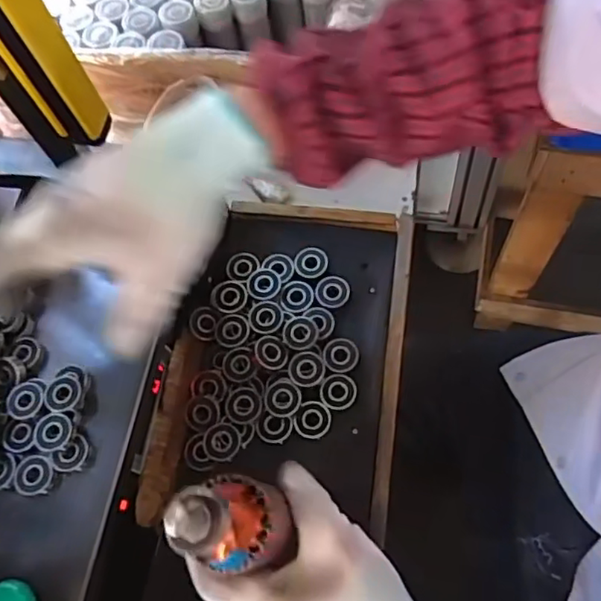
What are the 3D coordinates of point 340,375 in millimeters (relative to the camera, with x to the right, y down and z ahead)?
(36, 64, 514)

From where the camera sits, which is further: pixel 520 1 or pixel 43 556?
pixel 43 556

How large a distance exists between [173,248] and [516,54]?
0.220 m

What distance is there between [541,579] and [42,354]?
0.448m

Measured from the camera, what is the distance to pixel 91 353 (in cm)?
45.3

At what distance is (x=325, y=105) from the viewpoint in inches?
12.67

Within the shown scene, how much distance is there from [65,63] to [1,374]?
216 millimetres

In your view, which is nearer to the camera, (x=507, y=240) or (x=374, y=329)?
(x=374, y=329)

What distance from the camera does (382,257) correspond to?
567mm

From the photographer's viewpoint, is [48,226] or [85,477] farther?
[85,477]

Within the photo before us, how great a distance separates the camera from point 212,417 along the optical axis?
510mm

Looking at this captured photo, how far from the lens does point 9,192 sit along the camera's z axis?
0.487m

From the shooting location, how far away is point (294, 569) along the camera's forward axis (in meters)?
0.355

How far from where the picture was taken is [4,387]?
0.435 m

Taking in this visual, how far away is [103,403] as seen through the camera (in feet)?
1.438

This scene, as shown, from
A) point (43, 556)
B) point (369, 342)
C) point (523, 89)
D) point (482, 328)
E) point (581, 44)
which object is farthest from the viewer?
point (482, 328)

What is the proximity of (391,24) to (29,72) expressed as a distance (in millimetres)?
229

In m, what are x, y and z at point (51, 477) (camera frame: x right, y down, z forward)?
(-0.164, 0.117, 0.407)

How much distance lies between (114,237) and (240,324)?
231 mm

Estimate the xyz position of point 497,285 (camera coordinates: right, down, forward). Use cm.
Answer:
(37.6, -2.9, 111.8)

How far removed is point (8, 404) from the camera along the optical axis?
1.380ft

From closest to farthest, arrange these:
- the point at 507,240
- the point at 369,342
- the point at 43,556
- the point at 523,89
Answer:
1. the point at 523,89
2. the point at 43,556
3. the point at 369,342
4. the point at 507,240

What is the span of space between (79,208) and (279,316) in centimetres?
24.7
